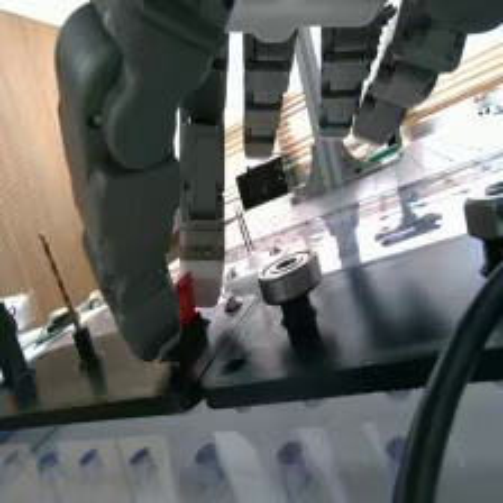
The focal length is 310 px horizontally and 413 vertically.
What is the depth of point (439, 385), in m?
0.05
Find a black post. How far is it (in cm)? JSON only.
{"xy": [302, 319], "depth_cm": 11.1}
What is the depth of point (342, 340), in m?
0.09
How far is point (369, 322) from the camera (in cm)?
9.5
